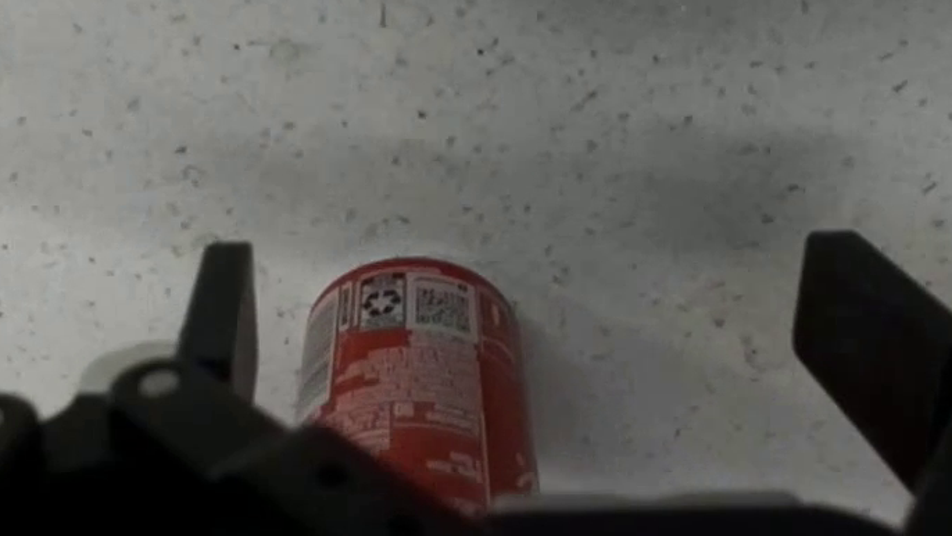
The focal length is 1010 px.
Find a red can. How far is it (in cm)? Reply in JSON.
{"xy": [422, 354], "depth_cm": 22.8}
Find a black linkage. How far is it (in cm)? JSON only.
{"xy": [269, 471], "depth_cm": 9.0}
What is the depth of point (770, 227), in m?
0.250
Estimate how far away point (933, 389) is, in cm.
12.4
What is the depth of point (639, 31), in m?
0.224
